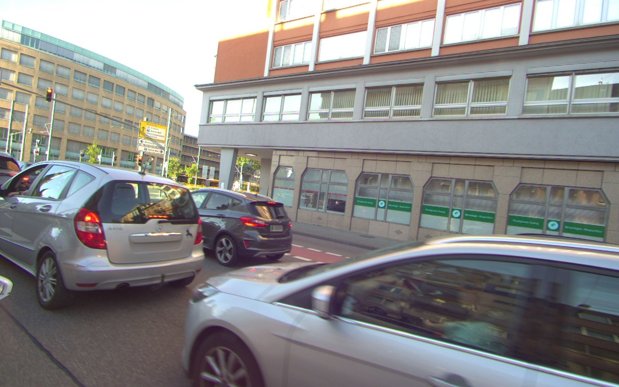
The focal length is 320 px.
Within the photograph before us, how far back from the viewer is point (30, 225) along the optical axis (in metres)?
3.70

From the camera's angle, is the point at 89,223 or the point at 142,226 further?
the point at 142,226

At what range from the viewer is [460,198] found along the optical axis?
14332 mm

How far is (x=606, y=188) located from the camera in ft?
37.1

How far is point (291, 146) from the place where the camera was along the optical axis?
18241 mm

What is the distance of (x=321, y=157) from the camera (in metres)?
17.6

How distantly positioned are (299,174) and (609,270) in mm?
17208

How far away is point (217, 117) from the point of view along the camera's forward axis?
72.7ft

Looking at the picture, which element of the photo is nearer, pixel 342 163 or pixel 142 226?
pixel 142 226

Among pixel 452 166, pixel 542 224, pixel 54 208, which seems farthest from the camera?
pixel 452 166

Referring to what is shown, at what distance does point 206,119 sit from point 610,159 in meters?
21.4

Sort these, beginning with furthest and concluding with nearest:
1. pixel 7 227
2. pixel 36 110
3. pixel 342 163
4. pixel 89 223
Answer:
pixel 36 110
pixel 342 163
pixel 7 227
pixel 89 223

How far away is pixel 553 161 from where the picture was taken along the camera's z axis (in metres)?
12.1

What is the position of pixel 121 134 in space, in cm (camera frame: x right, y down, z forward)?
(-4503, -1546, 7547)

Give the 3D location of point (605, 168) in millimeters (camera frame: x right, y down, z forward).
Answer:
(10514, -1168, 11332)

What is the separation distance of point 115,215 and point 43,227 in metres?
0.83

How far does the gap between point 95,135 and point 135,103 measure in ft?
41.7

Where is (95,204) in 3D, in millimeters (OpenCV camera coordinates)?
(-2306, 21, 3402)

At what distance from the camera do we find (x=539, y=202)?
40.7ft

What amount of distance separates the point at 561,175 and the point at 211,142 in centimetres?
1923

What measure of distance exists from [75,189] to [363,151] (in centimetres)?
1364

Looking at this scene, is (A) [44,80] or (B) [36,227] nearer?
(B) [36,227]

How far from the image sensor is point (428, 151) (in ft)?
46.6
